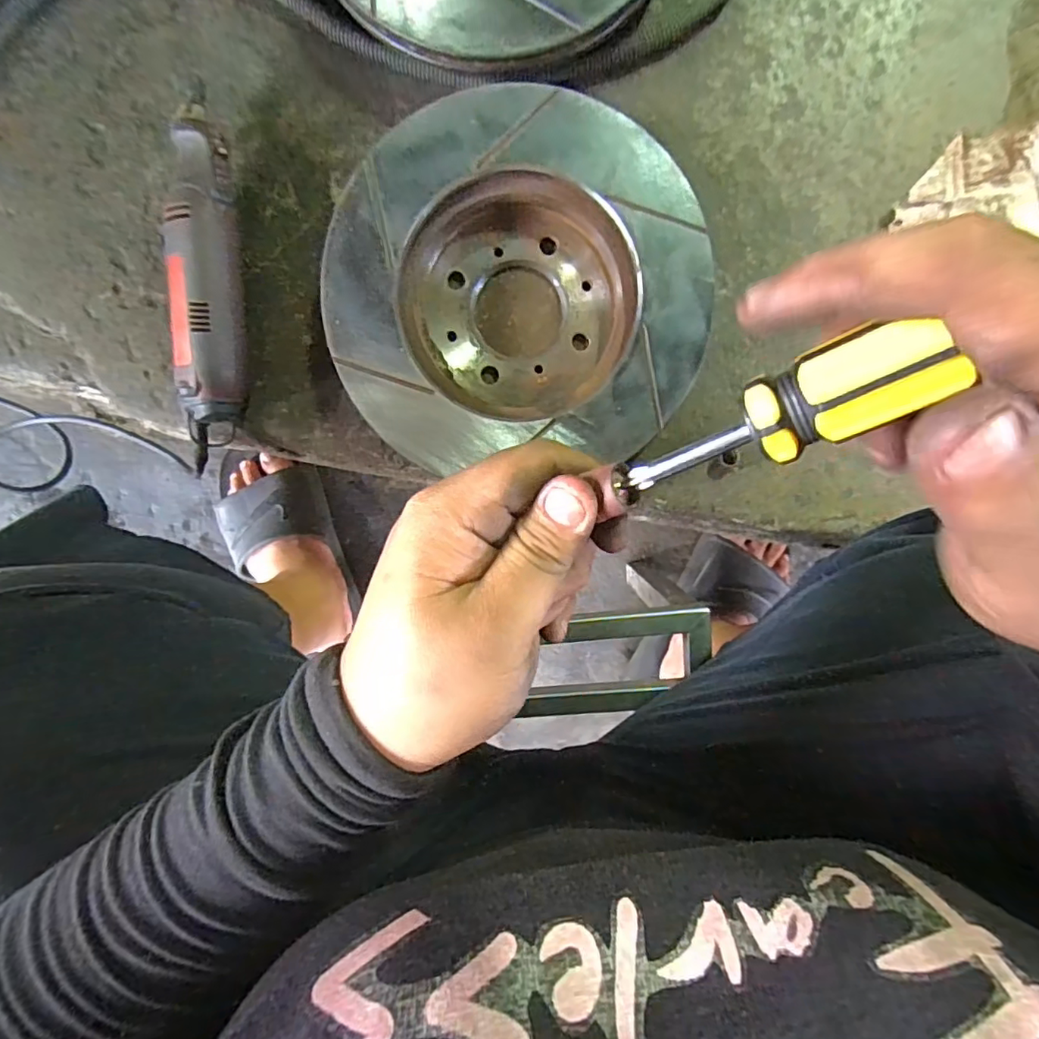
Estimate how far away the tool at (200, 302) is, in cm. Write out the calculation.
Opposite edges: (190, 97), (217, 443)
Actual span across the line of sight ≈ 23.9 cm
Span in the image = √((217 - 190)² + (443 - 97)²) = 347 px
Focal length ≈ 560 px
Depth = focal length · actual span / span in the image = 560 · 23.9 / 347 = 38.6 cm
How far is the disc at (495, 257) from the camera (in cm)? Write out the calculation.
Opposite edges: (321, 279), (714, 279)
Actual span across the line of sight ≈ 27.1 cm
Span in the image = 714 - 321 = 393 px
Depth = focal length · actual span / span in the image = 560 · 27.1 / 393 = 38.6 cm
